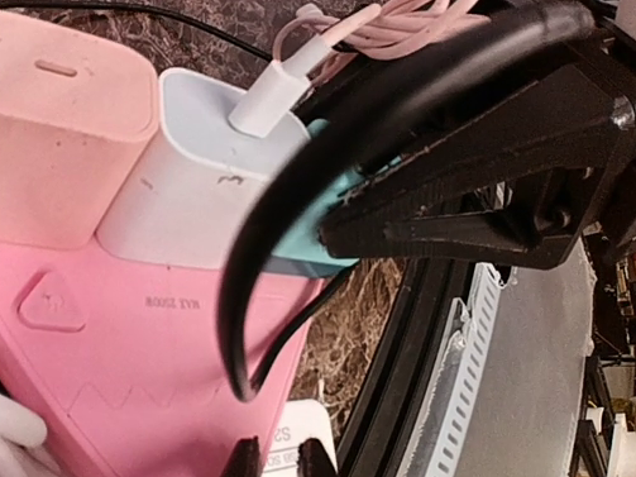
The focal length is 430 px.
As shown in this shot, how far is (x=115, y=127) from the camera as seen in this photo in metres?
0.07

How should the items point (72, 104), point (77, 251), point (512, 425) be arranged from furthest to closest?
point (512, 425) > point (77, 251) > point (72, 104)

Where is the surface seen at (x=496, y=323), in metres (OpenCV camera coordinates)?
(0.157, 0.074, 0.355)

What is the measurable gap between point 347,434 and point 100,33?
224mm

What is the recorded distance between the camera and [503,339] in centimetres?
36.3

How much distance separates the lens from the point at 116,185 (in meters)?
0.08

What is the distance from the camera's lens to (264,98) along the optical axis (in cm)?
8.5

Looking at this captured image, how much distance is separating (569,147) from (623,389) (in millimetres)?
3987

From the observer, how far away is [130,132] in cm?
6.9

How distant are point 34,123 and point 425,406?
0.868 ft

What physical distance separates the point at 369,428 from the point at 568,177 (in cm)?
17.3

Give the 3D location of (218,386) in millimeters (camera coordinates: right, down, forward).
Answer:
(-24, 36, 99)

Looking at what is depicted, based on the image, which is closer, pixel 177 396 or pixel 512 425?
pixel 177 396

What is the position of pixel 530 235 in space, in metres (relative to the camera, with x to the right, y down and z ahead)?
(0.064, 0.000, 0.121)

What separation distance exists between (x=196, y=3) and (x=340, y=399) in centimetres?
21.5

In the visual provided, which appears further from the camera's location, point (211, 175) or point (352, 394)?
point (352, 394)

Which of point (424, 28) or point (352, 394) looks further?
point (352, 394)

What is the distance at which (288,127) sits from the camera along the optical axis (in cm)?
10.2

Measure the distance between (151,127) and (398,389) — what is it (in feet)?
0.72

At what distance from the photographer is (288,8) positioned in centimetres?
24.2

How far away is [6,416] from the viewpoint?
0.06 metres

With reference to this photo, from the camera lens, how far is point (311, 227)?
113mm

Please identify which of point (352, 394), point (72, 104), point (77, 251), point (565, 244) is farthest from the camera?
point (352, 394)
